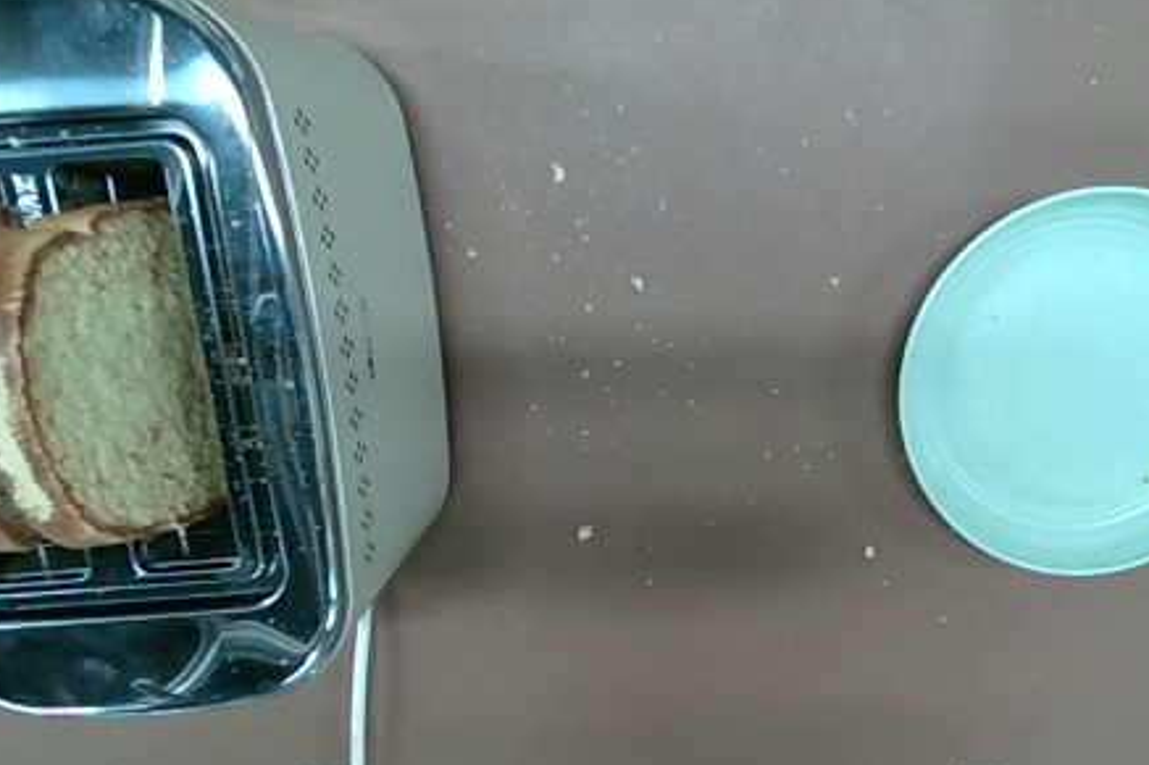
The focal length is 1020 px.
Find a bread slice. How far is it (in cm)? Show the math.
Pixel: (74, 335)
Edge pixels: (53, 217), (119, 539)
Size in pixels = √((119 - 53)² + (539 - 217)²) = 329 px
Real size ≈ 10.0 cm
Depth = focal length × real size / size in pixels = 1020 × 10.0 / 329 = 31.0 cm
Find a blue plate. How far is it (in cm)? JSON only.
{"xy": [1097, 361], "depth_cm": 52.3}
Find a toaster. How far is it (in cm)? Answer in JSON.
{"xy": [35, 90], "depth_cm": 30.8}
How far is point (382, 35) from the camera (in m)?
0.48
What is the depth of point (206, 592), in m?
0.35
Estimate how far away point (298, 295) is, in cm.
33.2
